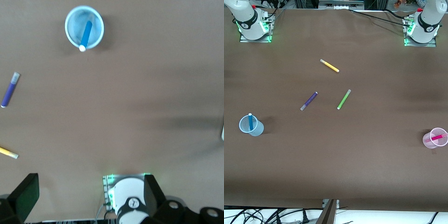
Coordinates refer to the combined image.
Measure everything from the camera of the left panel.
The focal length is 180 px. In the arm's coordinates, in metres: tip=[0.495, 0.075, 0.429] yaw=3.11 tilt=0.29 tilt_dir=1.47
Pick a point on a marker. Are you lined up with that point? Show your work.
Marker: at (86, 33)
Where the gripper would land: (102, 76)
Gap right in the image ≈ -0.038 m
Gap up in the image ≈ 0.124 m
Image right, in the arm's axes = (cos(yaw), sin(yaw)) = (cos(3.11), sin(3.11)) = (-1.000, 0.032)
Image up, in the arm's axes = (-sin(yaw), cos(yaw)) = (-0.032, -1.000)
Move = gap right * image right + gap up * image up = -0.038 * (-1.000, 0.032) + 0.124 * (-0.032, -1.000) = (0.034, -0.125) m
New position = tip + move = (0.495, 0.075) + (0.034, -0.125) = (0.529, -0.050) m
Length of the move = sqrt(0.034^2 + (-0.125)^2) = 0.130 m
Lined up (within 0.02 m)? 0.130 >= 0.02, so no
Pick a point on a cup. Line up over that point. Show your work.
Cup: at (73, 22)
Where the gripper would land: (102, 76)
Gap right in the image ≈ -0.075 m
Gap up in the image ≈ 0.153 m
Image right, in the arm's axes = (cos(yaw), sin(yaw)) = (cos(3.11), sin(3.11)) = (-1.000, 0.032)
Image up, in the arm's axes = (-sin(yaw), cos(yaw)) = (-0.032, -1.000)
Move = gap right * image right + gap up * image up = -0.075 * (-1.000, 0.032) + 0.153 * (-0.032, -1.000) = (0.070, -0.155) m
New position = tip + move = (0.495, 0.075) + (0.070, -0.155) = (0.565, -0.080) m
Length of the move = sqrt(0.070^2 + (-0.155)^2) = 0.170 m
Lined up before moving (within 0.02 m)? 0.170 >= 0.02, so no
